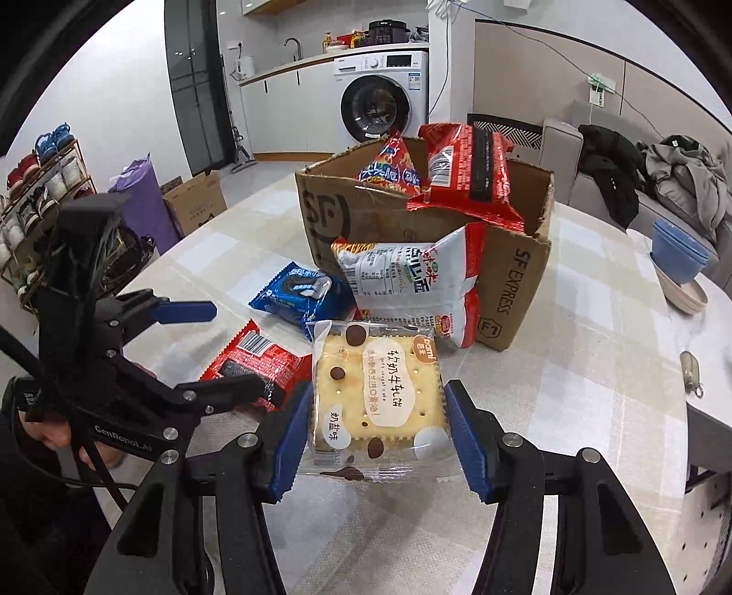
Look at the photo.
Query: What is the distance between the camera and the surface at [562, 168]?
Result: 0.95 meters
Query: What's the camera depth reading for the surface at [370, 78]?
Result: 1.41 meters
Query: How far is the surface at [395, 335] from me, looking through this camera?
Result: 0.14 meters
Query: Okay, the surface at [171, 203] versus the surface at [277, 115]: which one's closer to the camera?
Result: the surface at [171, 203]
